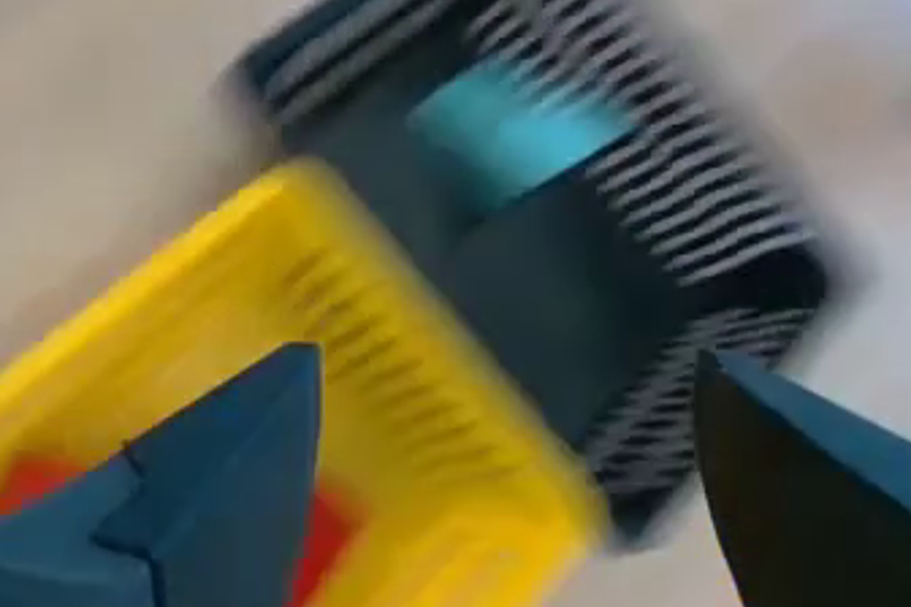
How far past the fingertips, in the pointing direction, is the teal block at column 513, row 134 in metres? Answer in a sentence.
The teal block at column 513, row 134 lies ahead of the gripper tips, along the gripper axis, by 0.170 m.

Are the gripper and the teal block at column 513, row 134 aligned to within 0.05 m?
yes

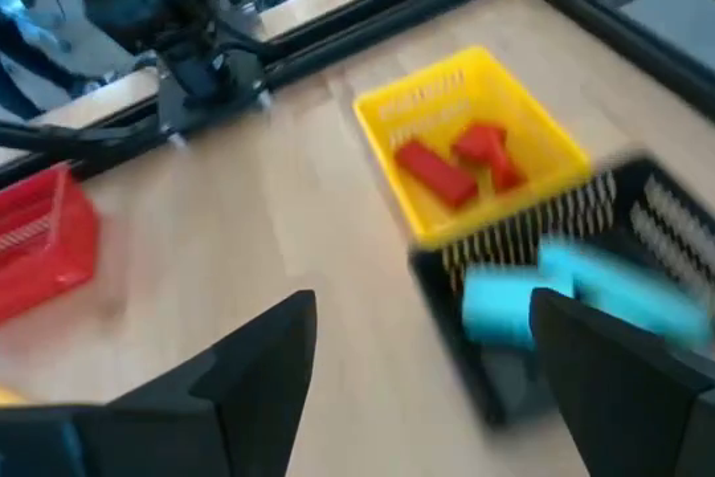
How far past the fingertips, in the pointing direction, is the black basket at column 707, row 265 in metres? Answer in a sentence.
The black basket at column 707, row 265 lies ahead of the gripper tips, along the gripper axis, by 0.113 m.

